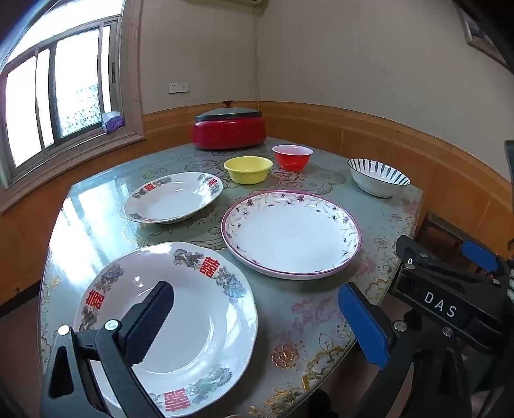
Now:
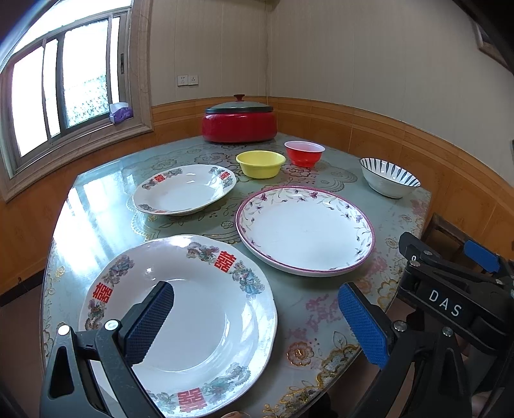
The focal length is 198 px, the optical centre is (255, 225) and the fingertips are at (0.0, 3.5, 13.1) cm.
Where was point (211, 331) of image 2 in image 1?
[196, 335]
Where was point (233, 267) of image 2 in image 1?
[217, 272]
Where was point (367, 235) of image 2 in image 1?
[354, 236]
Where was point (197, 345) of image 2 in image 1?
[183, 348]
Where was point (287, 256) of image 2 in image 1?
[272, 260]
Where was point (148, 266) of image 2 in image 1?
[136, 274]
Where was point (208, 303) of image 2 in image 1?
[194, 308]
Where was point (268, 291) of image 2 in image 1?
[250, 294]
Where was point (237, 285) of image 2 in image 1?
[221, 289]
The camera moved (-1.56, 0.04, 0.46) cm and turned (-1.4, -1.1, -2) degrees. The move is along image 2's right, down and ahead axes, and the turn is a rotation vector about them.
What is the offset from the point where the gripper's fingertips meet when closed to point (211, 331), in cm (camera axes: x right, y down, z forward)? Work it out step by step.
Match in image 1: (196, 335)
Lens distortion: too large to triangulate
Estimated depth: about 16.9 cm
Right of the camera: about -4.3 cm
Down from the camera: about 10.3 cm
Offset = (right, down, depth) - fingertips = (-4.3, 10.3, 16.9) - (0.0, 3.5, 13.1) = (-4.3, 6.8, 3.8) cm
Is that point where the fingertips would close? no
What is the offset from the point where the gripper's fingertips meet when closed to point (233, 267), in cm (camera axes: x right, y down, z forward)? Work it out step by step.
Match in image 1: (217, 272)
Lens distortion: too large to triangulate
Estimated depth: about 20.4 cm
Right of the camera = (x - centre x) * depth / focal length = (233 - 255) * 20.4 / 198 = -2.3 cm
Down from the camera = (y - centre y) * depth / focal length = (267 - 225) * 20.4 / 198 = 4.3 cm
Offset = (right, down, depth) - fingertips = (-2.3, 4.3, 20.4) - (0.0, 3.5, 13.1) = (-2.3, 0.8, 7.3) cm
Is that point where the fingertips would close? no
